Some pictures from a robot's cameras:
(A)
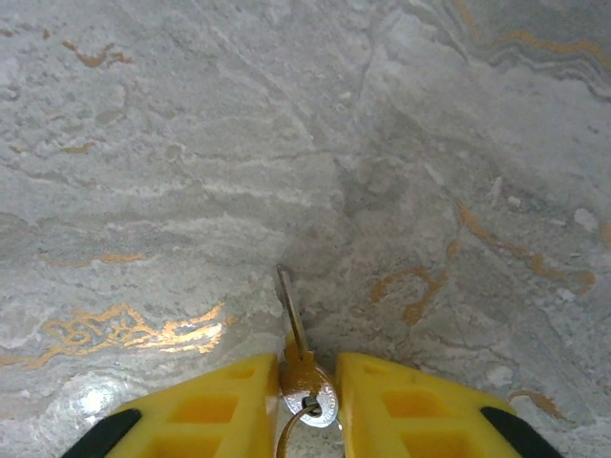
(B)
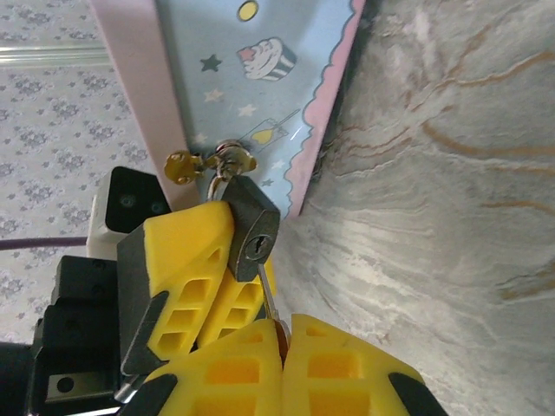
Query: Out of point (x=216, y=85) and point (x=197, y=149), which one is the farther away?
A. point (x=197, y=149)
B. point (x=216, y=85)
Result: A. point (x=197, y=149)
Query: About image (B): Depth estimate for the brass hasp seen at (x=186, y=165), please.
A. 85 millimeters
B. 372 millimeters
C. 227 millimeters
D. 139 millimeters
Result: D. 139 millimeters
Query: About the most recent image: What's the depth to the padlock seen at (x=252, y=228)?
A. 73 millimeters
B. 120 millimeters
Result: B. 120 millimeters
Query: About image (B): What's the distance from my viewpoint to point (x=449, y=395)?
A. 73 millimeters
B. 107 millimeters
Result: B. 107 millimeters
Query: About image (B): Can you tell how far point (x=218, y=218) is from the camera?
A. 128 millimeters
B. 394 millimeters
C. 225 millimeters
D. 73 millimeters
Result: A. 128 millimeters
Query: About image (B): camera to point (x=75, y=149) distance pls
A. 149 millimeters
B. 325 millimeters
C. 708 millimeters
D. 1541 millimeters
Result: C. 708 millimeters
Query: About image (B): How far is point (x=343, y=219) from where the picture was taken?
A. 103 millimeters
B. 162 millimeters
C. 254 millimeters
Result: B. 162 millimeters
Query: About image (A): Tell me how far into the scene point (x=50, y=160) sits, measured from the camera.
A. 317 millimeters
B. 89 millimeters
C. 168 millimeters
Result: B. 89 millimeters
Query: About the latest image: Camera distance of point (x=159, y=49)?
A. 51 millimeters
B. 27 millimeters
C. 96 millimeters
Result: C. 96 millimeters
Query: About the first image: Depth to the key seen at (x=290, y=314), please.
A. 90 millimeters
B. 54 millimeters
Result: A. 90 millimeters
